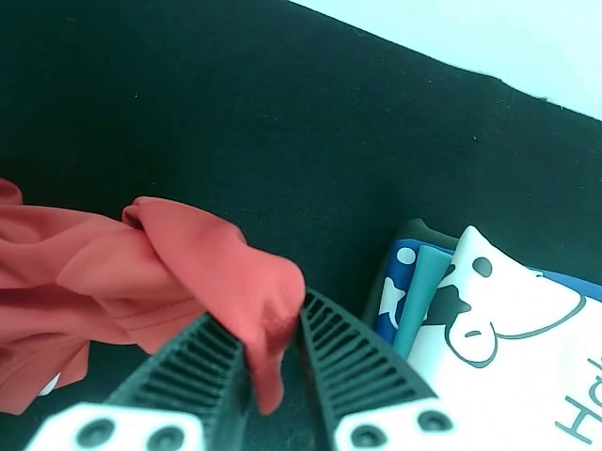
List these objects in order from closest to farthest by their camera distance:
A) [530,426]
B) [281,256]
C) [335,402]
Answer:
1. [335,402]
2. [530,426]
3. [281,256]

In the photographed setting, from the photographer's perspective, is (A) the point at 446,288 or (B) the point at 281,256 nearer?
(A) the point at 446,288

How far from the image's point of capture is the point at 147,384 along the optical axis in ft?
0.289

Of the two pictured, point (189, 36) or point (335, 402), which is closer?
point (335, 402)

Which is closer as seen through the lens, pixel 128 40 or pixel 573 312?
pixel 573 312

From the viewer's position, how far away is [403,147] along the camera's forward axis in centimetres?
30.7

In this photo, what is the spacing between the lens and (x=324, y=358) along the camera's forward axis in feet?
0.321

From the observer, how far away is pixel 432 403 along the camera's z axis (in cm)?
8.0

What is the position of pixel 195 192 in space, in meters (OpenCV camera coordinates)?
(-0.066, -0.018, 0.278)

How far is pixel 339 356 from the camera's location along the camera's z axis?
0.321ft

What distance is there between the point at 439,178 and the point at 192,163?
17.2cm

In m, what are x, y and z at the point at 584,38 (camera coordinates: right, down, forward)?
(0.197, -0.124, 0.290)

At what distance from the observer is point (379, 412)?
0.079 metres

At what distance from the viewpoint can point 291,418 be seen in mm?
253

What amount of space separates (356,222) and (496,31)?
0.168 m

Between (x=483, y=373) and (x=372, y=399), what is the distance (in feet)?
0.455

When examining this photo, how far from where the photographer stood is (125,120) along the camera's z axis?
0.928 ft

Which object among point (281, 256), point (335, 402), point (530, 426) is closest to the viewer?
point (335, 402)

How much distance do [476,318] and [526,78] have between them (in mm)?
218

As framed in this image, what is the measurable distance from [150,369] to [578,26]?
0.333m

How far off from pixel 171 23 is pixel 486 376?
0.295 metres

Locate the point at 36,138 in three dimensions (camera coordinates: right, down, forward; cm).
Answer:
(-16.4, -5.1, 27.2)

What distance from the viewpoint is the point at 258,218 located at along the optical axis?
0.280 metres
